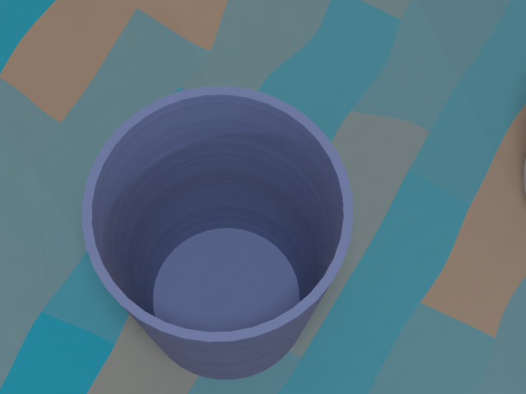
Looking at this photo, what's the depth of pixel x=106, y=145?
(A) 0.289 metres (B) 0.540 metres
B
Find the distance between pixel x=456, y=353 and the camera.
(A) 0.143 metres (B) 0.378 metres (C) 0.615 metres (D) 0.233 metres
C
Check: pixel x=193, y=258 nearer than 1 metre to camera?
(A) No (B) Yes
B
What's the as-the-crow-flies distance from pixel x=189, y=153 to pixel x=293, y=181?
(A) 0.024 metres (B) 0.035 metres
B
what is distance of the cup at x=219, y=226 to the camera
(A) 0.316 metres (B) 0.159 metres (C) 0.626 metres (D) 0.080 metres
C
Please report the distance between the lens and pixel x=293, y=181.
(A) 0.575 metres (B) 0.986 metres (C) 0.336 metres
A
Roughly how far is pixel x=445, y=61 from the cup at x=219, y=226 in the actual scene?
(A) 0.107 metres (B) 0.074 metres (C) 0.051 metres (D) 0.154 metres
A
